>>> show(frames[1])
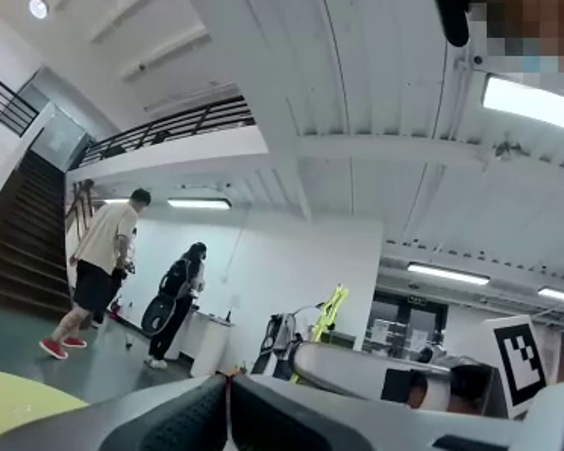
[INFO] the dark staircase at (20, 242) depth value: 1.74 meters
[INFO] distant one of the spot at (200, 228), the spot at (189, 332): the spot at (200, 228)
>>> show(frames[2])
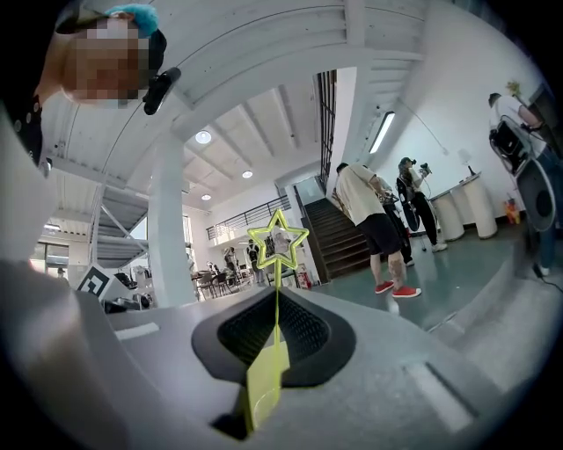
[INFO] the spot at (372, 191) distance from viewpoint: 1.15 meters
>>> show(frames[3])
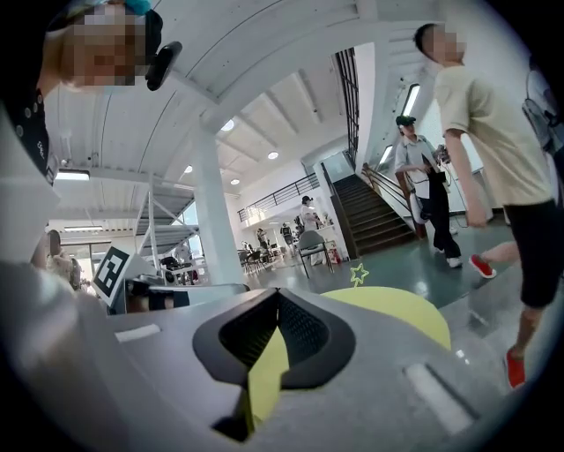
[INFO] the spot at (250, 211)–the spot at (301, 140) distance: 4.85 meters
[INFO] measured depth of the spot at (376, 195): 3.41 meters
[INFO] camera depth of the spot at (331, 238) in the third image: 2.52 meters
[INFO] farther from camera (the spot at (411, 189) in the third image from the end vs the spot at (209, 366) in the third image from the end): the spot at (411, 189) in the third image from the end
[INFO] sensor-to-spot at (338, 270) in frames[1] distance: 2.74 meters
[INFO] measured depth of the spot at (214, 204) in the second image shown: 7.90 meters
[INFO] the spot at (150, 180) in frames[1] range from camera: 3.10 meters
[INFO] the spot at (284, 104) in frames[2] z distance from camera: 4.29 meters
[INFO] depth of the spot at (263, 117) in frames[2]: 4.68 meters
